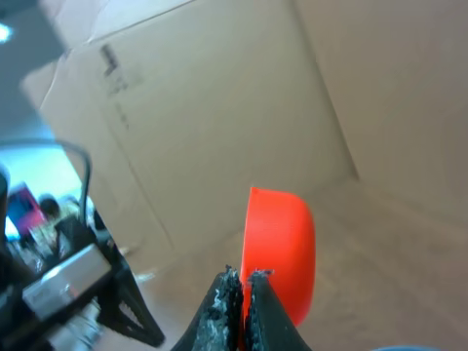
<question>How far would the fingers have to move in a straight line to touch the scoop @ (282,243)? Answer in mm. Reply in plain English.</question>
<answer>The scoop @ (282,243) sits 24 mm from the gripper's fingertips.</answer>
